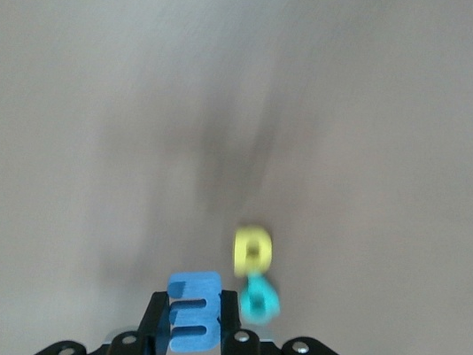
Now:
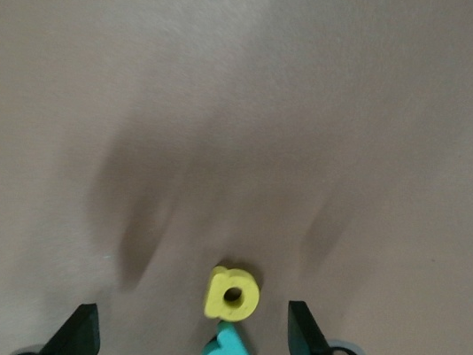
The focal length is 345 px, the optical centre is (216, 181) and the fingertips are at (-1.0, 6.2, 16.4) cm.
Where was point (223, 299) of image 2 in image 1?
[246, 255]
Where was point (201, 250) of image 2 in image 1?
[223, 216]
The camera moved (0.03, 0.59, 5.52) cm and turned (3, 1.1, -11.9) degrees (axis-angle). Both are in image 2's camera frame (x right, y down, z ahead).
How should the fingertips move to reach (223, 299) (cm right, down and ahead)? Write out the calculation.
Same point in image 1: (246, 255)
Lens distortion: small
With the camera's turn undone = (246, 255) rotated by (-3, -1.1, 11.9) degrees = (222, 278)
Parallax in y = 278 - 299 = -21 px
Pixels from centre = 278 - 181 = 97 px
Depth = (focal length · move down - pixels from centre · move ahead) / parallax = (345 · 0.59 - 97 · 5.52) / (-21) = (203.55 - 535.44) / (-21) = -331.89 / (-21) = 15.8 cm
Right of the camera = (x - centre x) · depth / focal length = (223 - 216) · 15.8 / 345 = 0.3 cm
Down from the camera = (y - centre y) · depth / focal length = (299 - 181) · 15.8 / 345 = 5.4 cm
From the fingertips = (right, down, depth) - fingertips = (0.3, 5.4, 15.8) - (-1.0, 6.2, 16.4) = (1.3, -0.8, -0.6) cm
Between the fingers? yes
